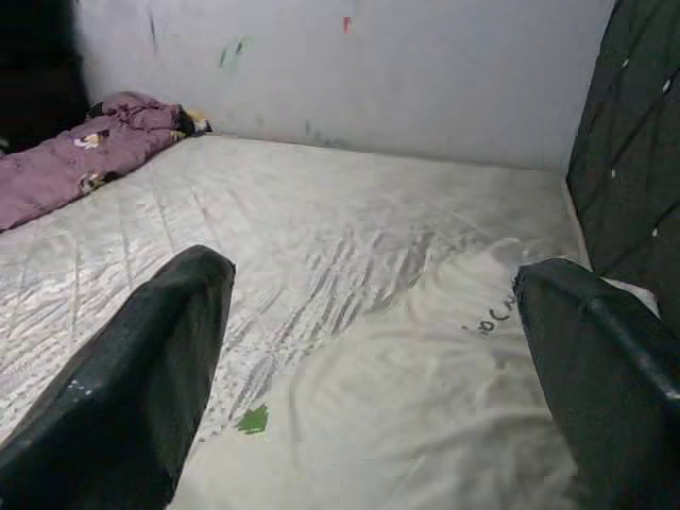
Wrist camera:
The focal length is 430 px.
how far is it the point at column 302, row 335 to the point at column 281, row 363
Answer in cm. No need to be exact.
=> 7cm.
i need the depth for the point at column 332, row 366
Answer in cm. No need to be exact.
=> 48cm.
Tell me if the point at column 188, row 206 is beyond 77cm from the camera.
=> Yes.
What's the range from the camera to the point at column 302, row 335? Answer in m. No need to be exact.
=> 0.71m.
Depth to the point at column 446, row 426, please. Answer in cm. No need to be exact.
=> 38cm.
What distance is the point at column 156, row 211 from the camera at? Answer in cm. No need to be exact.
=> 109cm.
